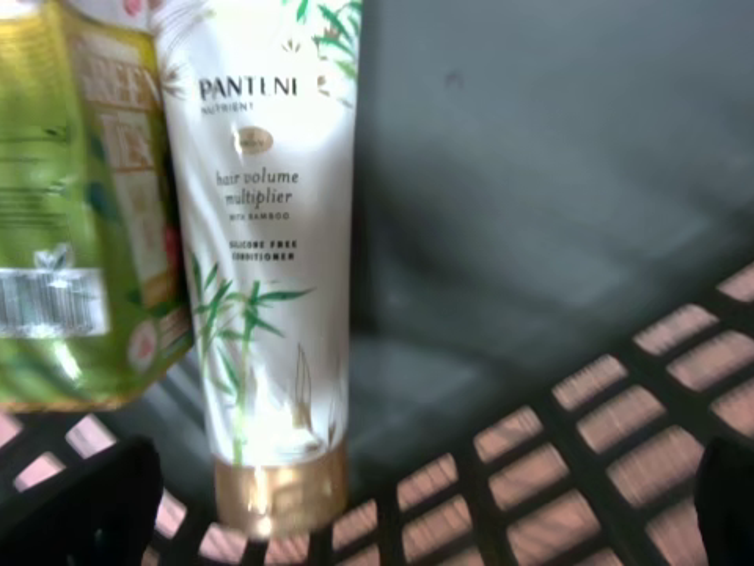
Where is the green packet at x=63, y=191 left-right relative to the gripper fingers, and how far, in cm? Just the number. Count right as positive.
-9.4
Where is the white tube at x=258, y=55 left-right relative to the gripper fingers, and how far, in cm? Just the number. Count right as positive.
-4.8
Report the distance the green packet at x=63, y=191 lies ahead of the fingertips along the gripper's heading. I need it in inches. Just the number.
2.4
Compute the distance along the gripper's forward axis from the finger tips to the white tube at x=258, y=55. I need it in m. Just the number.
0.097
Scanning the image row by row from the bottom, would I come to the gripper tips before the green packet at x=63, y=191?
yes
